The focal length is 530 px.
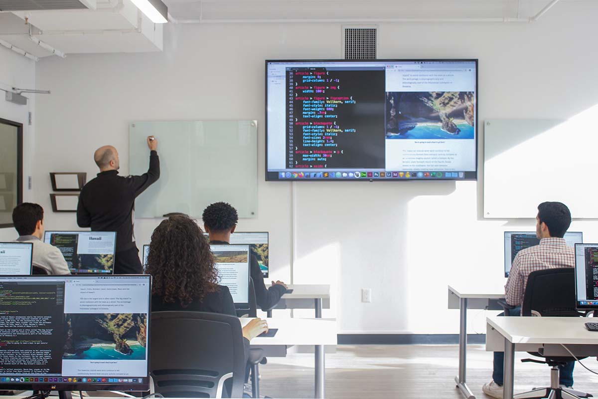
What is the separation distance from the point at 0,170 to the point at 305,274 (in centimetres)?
287

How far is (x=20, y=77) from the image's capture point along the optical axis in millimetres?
4848

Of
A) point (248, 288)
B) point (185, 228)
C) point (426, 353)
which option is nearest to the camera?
point (185, 228)

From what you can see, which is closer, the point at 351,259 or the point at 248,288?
the point at 248,288

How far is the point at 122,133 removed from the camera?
5012mm

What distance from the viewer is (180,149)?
4.96m

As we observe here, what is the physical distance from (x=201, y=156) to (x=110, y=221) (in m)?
1.07

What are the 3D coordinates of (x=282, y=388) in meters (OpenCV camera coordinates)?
(-0.12, 1.36, 3.80)

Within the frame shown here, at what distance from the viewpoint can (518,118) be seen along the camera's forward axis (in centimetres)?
491

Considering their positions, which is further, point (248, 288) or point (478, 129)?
point (478, 129)

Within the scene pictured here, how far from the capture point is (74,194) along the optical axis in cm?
500

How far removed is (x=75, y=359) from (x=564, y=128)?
4.69m

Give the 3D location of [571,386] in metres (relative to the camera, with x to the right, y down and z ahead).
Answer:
(1.85, 1.27, 3.57)

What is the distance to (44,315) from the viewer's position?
1.67 m

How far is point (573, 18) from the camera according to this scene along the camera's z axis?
4.91m

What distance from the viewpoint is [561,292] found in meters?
3.12

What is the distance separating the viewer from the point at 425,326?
496cm

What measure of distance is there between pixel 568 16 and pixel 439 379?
3523 mm

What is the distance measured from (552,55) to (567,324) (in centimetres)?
310

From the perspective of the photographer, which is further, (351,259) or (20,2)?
(351,259)

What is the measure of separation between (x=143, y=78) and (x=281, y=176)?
1623 mm

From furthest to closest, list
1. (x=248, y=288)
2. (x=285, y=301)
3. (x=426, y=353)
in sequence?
(x=426, y=353) → (x=285, y=301) → (x=248, y=288)

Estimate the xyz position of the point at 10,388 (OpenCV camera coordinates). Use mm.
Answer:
(-909, 594, 1655)
